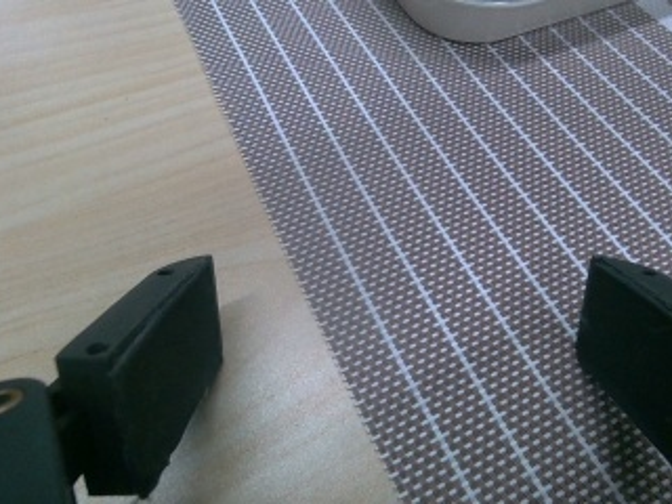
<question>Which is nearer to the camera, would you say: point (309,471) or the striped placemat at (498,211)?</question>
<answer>Point (309,471)</answer>
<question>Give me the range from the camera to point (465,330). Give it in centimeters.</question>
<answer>10.3 cm</answer>
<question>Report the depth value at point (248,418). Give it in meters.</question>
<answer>0.095 m</answer>
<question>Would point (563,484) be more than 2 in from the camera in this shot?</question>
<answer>Yes</answer>
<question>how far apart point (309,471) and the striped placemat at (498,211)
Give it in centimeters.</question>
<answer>7.8 cm</answer>
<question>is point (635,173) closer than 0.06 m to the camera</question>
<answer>No</answer>
